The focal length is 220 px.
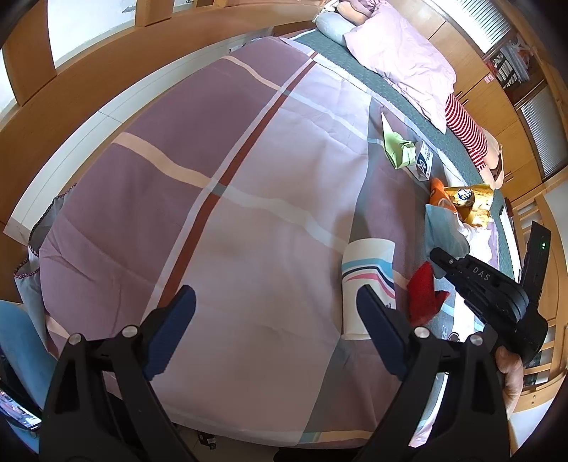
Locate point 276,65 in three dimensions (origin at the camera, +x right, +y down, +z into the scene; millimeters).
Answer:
(2, -277, 296)

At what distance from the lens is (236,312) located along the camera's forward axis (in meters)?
0.157

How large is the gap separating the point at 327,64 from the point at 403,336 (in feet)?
1.730

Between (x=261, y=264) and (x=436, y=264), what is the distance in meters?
0.204

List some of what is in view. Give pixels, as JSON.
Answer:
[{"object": "paper cup", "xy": [367, 280]}]

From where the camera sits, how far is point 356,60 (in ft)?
1.624

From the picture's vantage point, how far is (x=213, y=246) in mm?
168

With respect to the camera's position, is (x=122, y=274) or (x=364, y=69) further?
(x=364, y=69)

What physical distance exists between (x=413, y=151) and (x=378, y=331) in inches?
11.72

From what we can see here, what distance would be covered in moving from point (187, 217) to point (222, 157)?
0.231 feet

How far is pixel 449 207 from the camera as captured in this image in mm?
269

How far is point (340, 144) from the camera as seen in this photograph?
27.4 cm

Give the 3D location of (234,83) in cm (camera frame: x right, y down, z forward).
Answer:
(-5.4, -19.1, 23.8)

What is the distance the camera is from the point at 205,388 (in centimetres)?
12.5

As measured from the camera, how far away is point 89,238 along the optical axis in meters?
0.121

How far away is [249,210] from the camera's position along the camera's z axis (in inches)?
7.51

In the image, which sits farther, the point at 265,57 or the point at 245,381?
the point at 265,57

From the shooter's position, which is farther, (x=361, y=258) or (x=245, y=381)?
(x=361, y=258)
